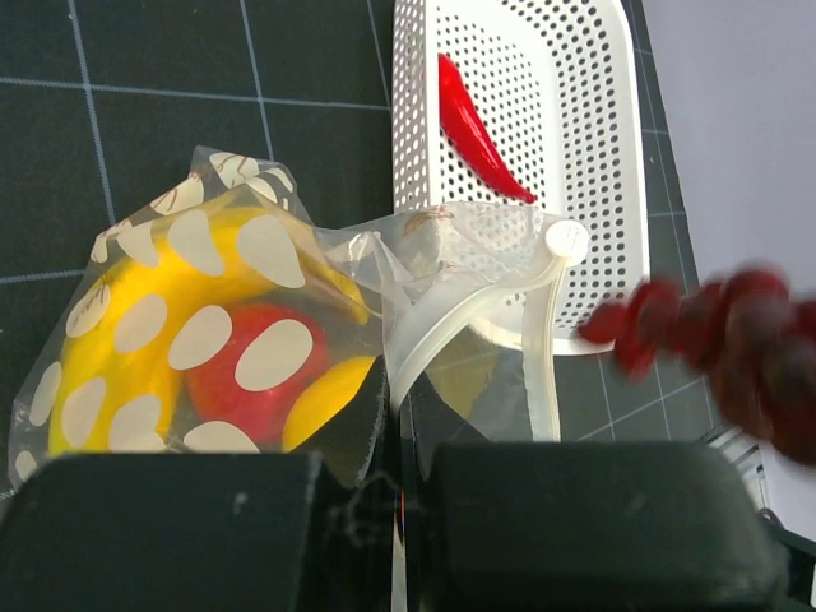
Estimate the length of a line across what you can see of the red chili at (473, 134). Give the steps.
Actual size ~ 3.0 cm
Endpoints: (454, 147), (485, 128)
Size in pixels = sqrt((485 - 454)**2 + (147 - 128)**2) = 36 px
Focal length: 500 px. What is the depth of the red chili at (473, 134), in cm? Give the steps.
Distance = focal length * actual size / size in pixels = 500 * 3.0 / 36 = 41.7 cm
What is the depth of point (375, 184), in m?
0.393
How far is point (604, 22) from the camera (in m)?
0.468
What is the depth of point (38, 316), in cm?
26.4
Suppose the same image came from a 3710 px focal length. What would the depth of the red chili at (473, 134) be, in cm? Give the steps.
Distance = focal length * actual size / size in pixels = 3710 * 3.0 / 36 = 309.2 cm
